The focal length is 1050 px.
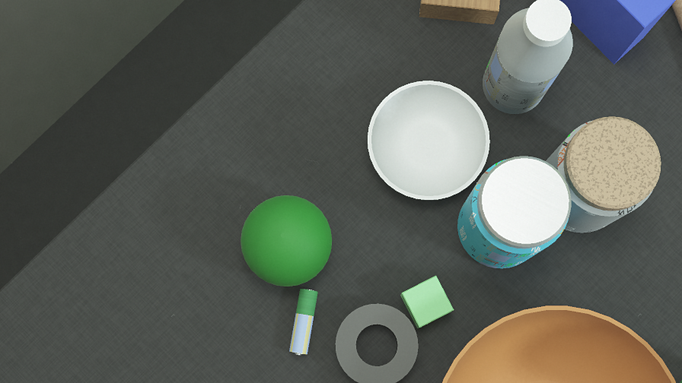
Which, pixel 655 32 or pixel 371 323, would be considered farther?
pixel 655 32

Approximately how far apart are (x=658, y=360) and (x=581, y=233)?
0.417ft

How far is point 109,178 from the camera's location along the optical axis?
62.63 inches

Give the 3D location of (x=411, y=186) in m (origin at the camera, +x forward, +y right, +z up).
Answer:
(0.832, 0.056, 0.004)

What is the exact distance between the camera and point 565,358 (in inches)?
31.81

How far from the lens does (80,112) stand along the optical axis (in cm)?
160.9

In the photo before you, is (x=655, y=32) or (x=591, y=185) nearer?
(x=591, y=185)

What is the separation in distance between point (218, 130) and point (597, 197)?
31.3 cm

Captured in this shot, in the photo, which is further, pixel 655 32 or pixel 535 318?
pixel 655 32

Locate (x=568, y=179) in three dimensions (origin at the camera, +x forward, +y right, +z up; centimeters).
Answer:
(72.9, 15.8, 0.8)

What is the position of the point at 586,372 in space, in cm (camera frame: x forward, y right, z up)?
(80.8, 18.9, -14.0)

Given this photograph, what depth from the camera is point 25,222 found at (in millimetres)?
1583

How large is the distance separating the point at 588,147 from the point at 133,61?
1.036 meters

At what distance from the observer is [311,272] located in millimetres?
786

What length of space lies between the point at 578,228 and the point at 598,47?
0.156 m

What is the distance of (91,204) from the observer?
0.848m

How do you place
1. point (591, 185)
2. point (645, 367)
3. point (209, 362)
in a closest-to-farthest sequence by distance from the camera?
point (591, 185), point (645, 367), point (209, 362)

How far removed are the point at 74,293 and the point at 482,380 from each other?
32.9 centimetres

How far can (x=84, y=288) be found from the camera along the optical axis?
0.836 meters

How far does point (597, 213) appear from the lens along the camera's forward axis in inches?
29.00

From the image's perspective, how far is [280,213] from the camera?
2.547ft

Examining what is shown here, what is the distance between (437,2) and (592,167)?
199 mm

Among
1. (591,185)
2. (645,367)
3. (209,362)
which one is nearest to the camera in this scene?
(591,185)
